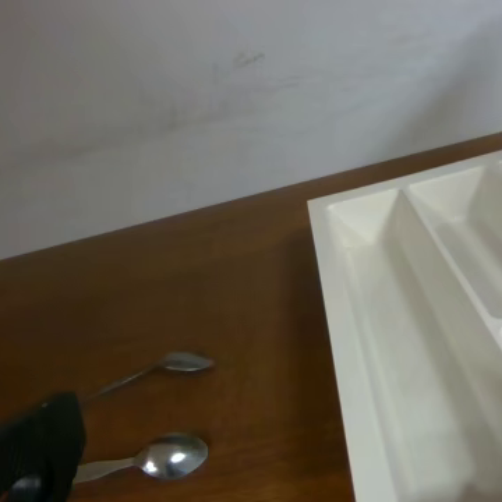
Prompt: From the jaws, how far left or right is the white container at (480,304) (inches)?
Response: 4 right

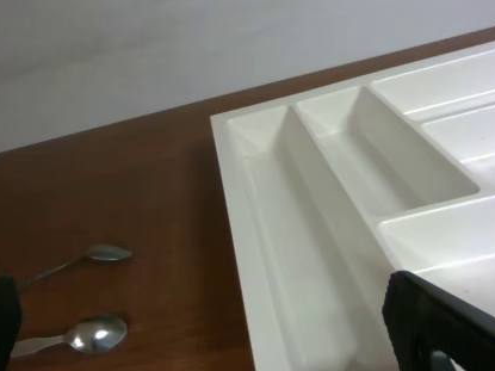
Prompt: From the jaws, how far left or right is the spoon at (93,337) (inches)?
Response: 3 left

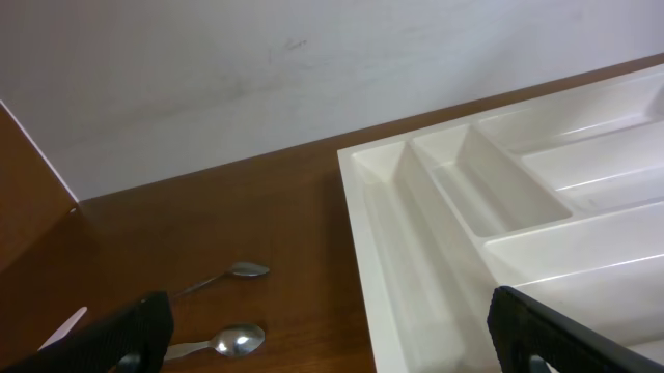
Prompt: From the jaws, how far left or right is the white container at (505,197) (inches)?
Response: 7 right

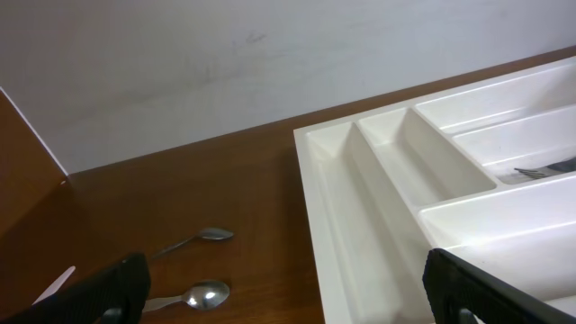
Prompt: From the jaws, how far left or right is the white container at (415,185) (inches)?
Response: 6 right

